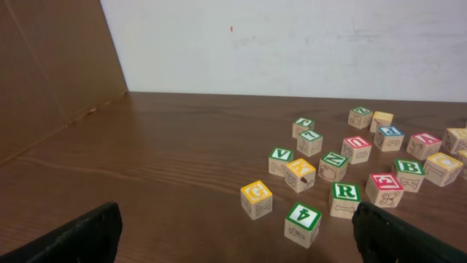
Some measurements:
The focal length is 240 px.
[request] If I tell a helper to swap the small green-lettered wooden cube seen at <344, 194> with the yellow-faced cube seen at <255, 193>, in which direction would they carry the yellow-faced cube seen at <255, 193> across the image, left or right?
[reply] right
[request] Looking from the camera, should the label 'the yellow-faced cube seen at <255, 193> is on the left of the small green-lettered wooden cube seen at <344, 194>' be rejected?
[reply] no
